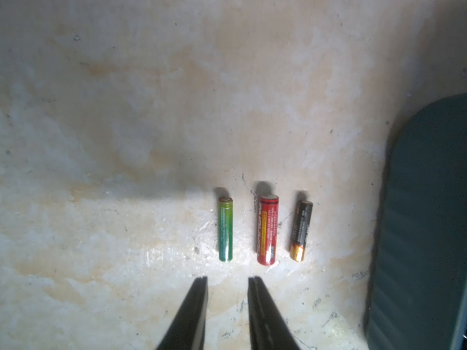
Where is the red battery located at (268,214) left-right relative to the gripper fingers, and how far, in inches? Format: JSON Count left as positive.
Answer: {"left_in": -1}
